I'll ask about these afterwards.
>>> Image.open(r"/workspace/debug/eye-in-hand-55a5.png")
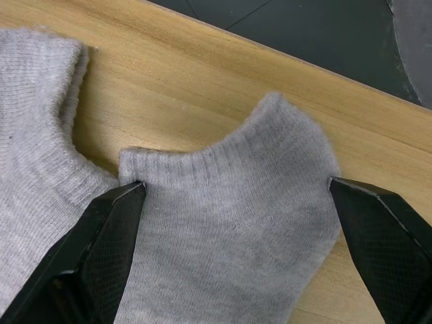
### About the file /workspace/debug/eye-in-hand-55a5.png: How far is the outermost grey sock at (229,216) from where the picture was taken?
Approximately 10.2 cm

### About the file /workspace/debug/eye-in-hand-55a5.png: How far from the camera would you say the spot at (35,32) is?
Approximately 9.3 cm

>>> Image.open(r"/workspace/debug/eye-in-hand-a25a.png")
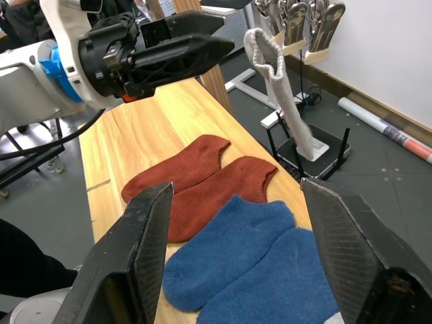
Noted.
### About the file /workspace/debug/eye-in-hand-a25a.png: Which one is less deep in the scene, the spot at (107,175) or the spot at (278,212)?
The spot at (278,212)

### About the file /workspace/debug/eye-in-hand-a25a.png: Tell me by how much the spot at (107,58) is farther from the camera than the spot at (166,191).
Approximately 9.2 cm

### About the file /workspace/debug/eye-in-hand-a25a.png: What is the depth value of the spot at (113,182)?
Approximately 46.4 cm

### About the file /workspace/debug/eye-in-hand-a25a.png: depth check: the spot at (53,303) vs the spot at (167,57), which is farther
The spot at (53,303)

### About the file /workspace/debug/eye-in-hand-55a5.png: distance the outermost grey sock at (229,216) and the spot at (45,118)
Approximately 7.6 cm

